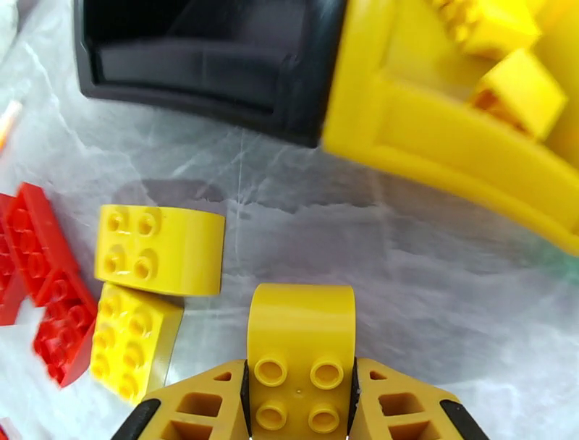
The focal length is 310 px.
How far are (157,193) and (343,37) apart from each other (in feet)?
0.335

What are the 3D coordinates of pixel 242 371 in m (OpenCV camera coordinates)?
(-0.016, 0.043, 0.080)

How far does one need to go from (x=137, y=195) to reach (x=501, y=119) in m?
0.161

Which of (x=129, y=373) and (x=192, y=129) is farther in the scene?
(x=192, y=129)

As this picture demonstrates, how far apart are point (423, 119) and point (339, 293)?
0.057m

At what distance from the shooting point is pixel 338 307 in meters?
0.086

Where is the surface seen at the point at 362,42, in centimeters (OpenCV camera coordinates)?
(1.7, -4.6, 6.7)

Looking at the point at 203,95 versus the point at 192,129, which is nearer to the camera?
the point at 203,95

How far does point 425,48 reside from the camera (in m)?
0.121

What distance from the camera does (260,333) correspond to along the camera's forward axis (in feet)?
0.269

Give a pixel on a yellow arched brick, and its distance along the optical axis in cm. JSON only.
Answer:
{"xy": [300, 326], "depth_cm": 8.2}

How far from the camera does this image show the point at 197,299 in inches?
4.70

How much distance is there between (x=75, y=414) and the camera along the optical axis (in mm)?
117

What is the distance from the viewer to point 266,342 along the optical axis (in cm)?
8.1

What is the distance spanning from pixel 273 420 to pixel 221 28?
17.6cm

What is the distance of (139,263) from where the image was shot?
10.2 centimetres

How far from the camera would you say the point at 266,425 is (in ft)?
0.247

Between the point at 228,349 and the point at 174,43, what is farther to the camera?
the point at 228,349
